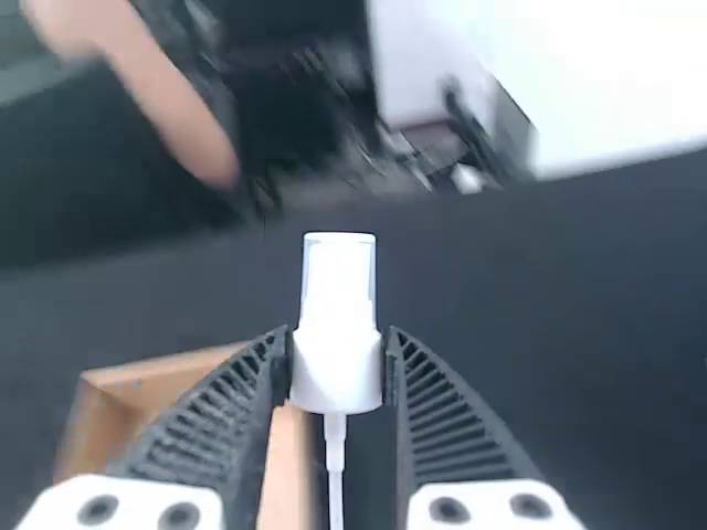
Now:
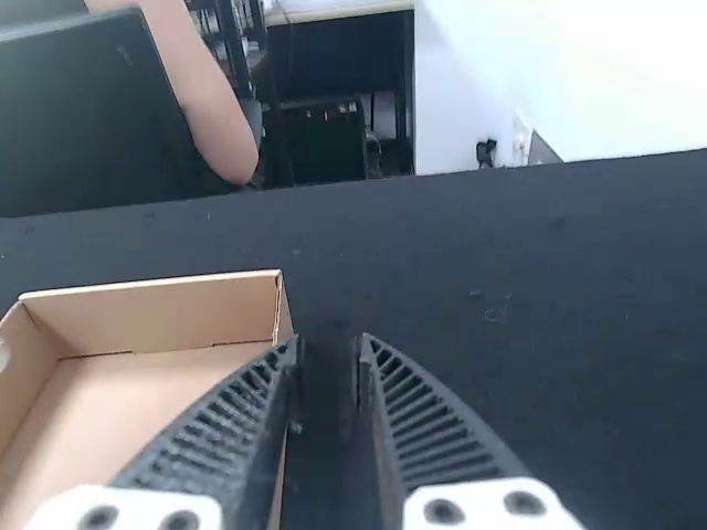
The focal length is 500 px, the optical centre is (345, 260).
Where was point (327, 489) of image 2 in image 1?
[354, 502]
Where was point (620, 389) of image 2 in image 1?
[550, 404]
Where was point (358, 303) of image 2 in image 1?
hidden
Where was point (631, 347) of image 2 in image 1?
[558, 369]
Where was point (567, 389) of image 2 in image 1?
[513, 407]
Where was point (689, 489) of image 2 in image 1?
[595, 477]
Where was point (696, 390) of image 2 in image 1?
[602, 400]
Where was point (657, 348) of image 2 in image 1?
[576, 368]
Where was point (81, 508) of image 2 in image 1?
on the gripper
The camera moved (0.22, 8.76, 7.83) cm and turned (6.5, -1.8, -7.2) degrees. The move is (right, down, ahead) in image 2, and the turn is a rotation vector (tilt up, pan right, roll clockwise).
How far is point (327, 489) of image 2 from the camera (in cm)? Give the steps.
In image 1: (354, 502)
Lens distortion: small
With the camera's turn undone = (354, 502) rotated by (-6.5, 1.8, 7.2) degrees = (335, 576)
Shift in y = 576 - 489 = 87 px
Pixels from centre = 576 - 260 = 316 px
Depth = (focal length * move down - pixels from centre * move ahead) / shift = (500 * 8.76 - 316 * 7.83) / 87 = (4380 - 2474.28) / 87 = 1905.72 / 87 = 21.9 cm
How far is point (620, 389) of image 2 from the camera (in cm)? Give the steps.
In image 1: (550, 404)
Lens distortion: small
With the camera's turn undone = (550, 404) rotated by (-6.5, 1.8, 7.2) degrees = (553, 498)
Shift in y = 498 - 389 = 109 px
Pixels from centre = 498 - 260 = 238 px
Depth = (focal length * move down - pixels from centre * move ahead) / shift = (500 * 8.76 - 238 * 7.83) / 109 = (4380 - 1863.54) / 109 = 2516.46 / 109 = 23.1 cm
